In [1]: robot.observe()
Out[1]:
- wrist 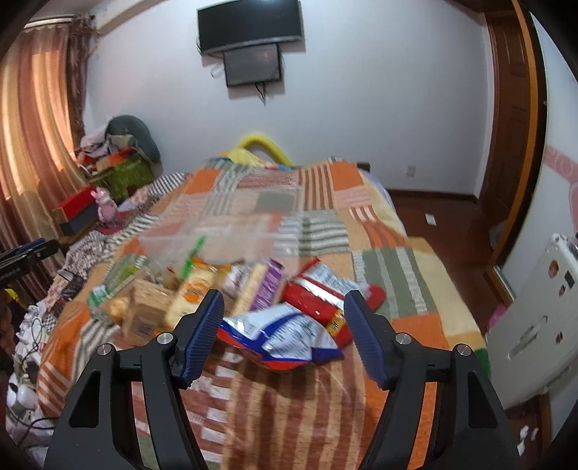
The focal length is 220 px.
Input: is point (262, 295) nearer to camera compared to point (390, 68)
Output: yes
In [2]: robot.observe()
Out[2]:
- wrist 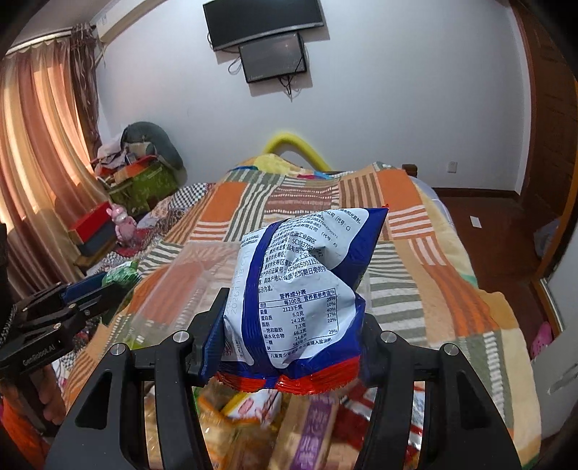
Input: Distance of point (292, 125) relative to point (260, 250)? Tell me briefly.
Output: The distance is about 148.4 centimeters.
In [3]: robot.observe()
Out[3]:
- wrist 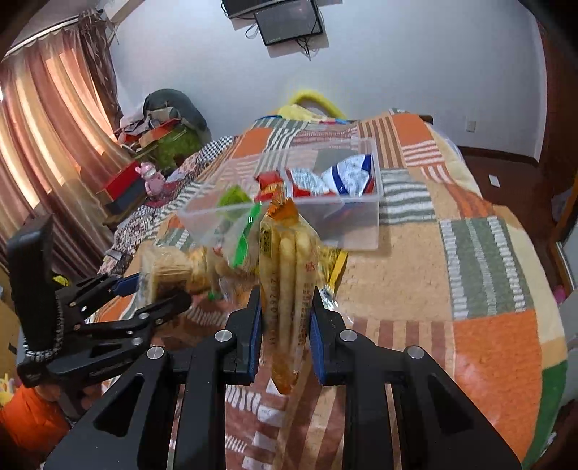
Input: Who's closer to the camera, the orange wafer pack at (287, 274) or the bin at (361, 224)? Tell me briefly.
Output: Pretty sure it's the orange wafer pack.
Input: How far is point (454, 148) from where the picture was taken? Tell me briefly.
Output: I'd estimate 43.4 centimeters.
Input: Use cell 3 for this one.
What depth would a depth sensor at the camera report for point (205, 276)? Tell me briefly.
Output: 18.1 centimeters, roughly.
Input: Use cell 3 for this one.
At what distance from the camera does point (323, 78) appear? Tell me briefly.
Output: Point (323, 78) sits about 120.4 centimeters away.
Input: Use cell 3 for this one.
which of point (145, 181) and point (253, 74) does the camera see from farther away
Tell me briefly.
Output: I'd go with point (253, 74).
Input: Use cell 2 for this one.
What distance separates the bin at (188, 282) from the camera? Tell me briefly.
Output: Roughly 37.1 centimeters from the viewpoint.
